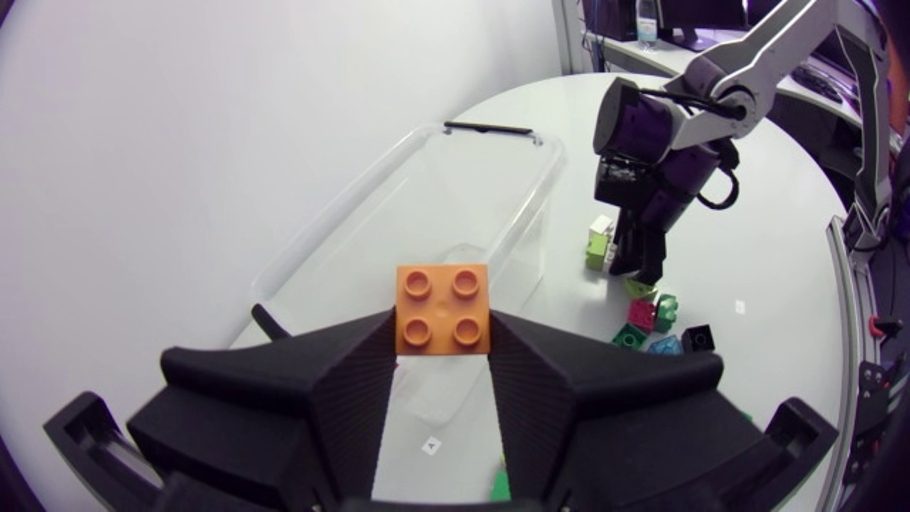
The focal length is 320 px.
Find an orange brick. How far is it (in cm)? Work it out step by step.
Pixel: (441, 290)
Endpoints: (395, 310), (488, 310)
Span in pixels = 488 - 395 = 93 px
Actual span ≈ 3.1 cm
Depth = focal length × actual span / span in pixels = 320 × 3.1 / 93 = 10.7 cm
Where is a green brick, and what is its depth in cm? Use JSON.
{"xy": [630, 339], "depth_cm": 28.0}
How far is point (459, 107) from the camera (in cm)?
81.0
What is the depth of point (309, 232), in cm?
29.1
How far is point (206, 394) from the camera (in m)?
0.037
